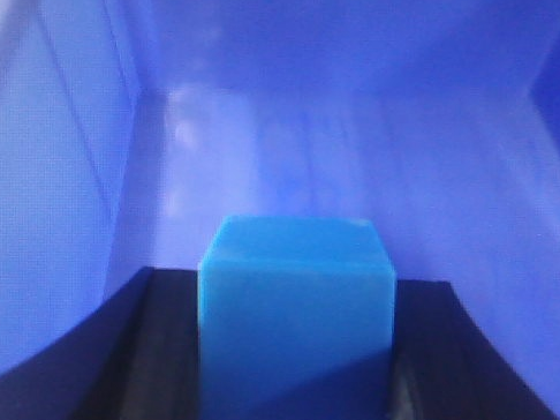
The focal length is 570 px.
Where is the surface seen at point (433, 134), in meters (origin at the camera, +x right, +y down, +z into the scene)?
(0.111, -0.055, 0.417)

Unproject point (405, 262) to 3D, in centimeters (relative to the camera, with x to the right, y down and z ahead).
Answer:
(7.5, 3.2, 34.8)

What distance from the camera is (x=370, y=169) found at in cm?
39.6

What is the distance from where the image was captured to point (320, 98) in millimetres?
436

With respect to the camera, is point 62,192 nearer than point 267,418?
No

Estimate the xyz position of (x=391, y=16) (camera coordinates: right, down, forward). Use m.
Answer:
(0.075, -0.131, 0.389)

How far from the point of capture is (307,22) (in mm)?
386

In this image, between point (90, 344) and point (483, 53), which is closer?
point (90, 344)

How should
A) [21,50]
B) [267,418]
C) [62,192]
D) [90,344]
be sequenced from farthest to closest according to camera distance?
[62,192], [21,50], [267,418], [90,344]

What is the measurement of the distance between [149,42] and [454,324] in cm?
33.7

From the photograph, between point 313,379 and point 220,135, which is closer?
point 313,379

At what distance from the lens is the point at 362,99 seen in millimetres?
437

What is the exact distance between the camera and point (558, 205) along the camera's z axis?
37.8 centimetres

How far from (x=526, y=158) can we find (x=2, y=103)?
0.334 m

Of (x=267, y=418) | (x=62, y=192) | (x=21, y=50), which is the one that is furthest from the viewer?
(x=62, y=192)

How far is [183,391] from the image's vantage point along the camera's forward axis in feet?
0.292

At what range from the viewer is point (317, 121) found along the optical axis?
0.423m

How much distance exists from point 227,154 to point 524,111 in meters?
0.226

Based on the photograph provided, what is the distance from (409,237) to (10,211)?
233 mm

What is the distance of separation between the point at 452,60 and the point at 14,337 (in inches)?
13.40

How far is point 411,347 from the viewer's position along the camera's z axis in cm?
9.2

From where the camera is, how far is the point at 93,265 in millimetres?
309

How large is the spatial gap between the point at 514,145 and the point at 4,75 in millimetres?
334
